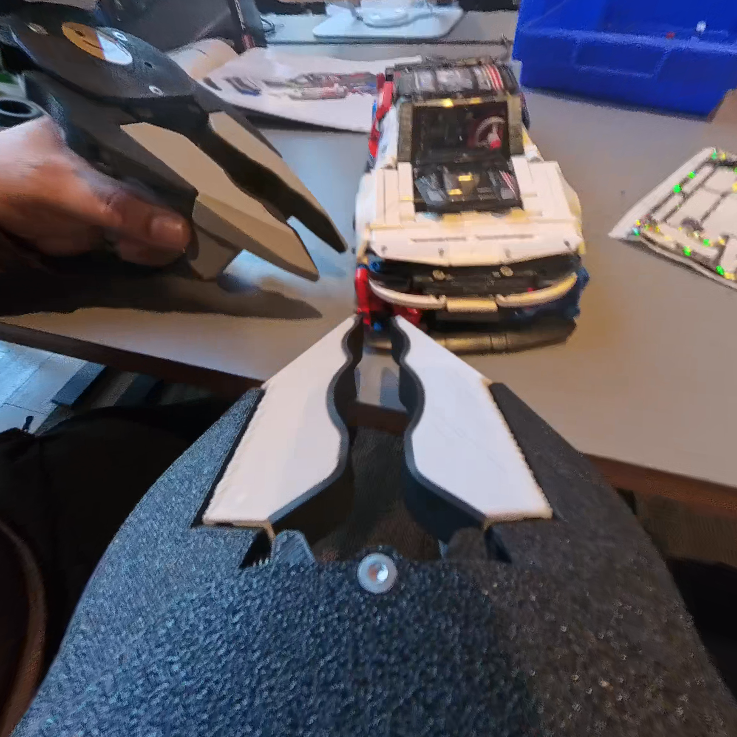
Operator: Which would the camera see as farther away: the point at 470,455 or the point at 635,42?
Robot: the point at 635,42
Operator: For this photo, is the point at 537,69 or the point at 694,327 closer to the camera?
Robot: the point at 694,327
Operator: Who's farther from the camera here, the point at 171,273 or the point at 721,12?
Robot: the point at 721,12
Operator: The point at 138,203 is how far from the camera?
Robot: about 6.7 inches
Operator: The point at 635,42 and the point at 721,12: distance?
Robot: about 11.1 inches
